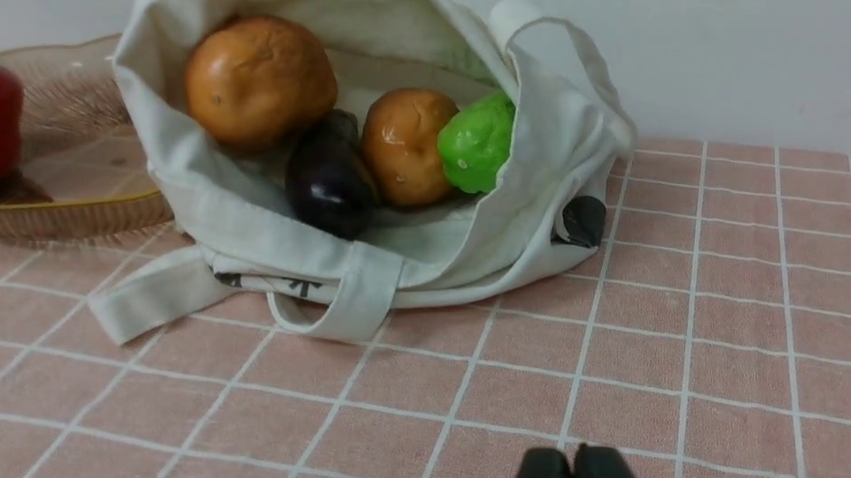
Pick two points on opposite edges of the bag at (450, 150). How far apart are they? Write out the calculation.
Real size ≈ 27.0 cm
Endpoints: (144, 150), (633, 150)
Size in the image = 633 - 144 = 489 px
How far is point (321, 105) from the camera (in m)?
0.426
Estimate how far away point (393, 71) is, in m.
0.476
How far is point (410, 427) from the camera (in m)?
0.344
